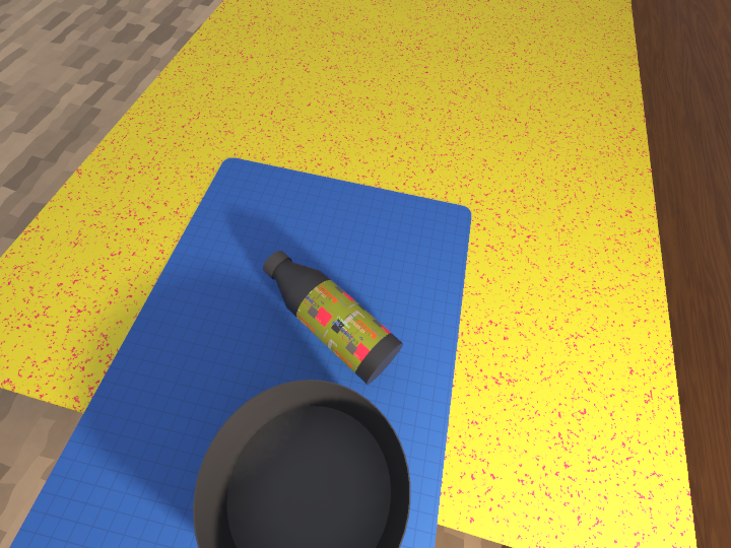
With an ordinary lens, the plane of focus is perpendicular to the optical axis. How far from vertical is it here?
60°
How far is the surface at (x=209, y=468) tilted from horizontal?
88°
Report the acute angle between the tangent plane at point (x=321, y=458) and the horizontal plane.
0°
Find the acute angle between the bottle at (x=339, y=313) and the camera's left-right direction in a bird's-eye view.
43°
